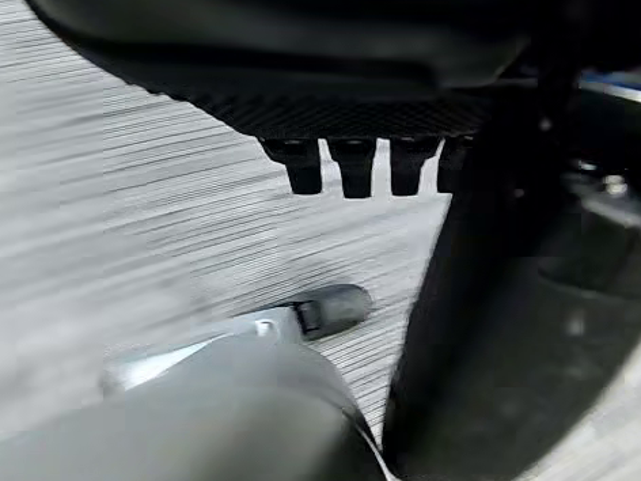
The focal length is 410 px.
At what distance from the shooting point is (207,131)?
0.661m

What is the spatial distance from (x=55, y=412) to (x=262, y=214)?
35.9cm

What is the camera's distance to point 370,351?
1.941 ft

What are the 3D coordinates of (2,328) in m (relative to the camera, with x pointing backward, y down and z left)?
(-0.591, 0.113, 0.401)

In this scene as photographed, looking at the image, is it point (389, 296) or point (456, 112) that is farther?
point (389, 296)

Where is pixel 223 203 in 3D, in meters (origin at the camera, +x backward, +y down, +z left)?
(-0.637, -0.054, 0.139)

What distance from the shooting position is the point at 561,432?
0.062m

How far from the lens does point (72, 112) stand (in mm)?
656

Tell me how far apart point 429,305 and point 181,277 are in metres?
0.582

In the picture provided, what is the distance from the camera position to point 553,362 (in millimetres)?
51

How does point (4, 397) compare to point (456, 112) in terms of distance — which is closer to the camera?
point (456, 112)

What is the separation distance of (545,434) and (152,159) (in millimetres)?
662

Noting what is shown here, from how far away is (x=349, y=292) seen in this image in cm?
60.4

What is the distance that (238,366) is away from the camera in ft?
0.663

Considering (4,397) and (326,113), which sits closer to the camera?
(326,113)

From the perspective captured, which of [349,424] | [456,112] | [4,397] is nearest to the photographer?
[456,112]

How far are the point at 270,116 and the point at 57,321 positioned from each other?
2.042 feet

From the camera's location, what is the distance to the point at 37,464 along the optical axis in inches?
4.91

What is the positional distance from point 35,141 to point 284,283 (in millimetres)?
394

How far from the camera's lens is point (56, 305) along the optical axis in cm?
59.7

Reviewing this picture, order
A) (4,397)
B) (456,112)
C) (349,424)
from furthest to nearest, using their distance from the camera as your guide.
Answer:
(4,397)
(349,424)
(456,112)

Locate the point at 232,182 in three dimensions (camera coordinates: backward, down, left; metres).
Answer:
(-0.645, -0.086, 0.127)

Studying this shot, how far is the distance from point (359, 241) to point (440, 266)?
0.574 m
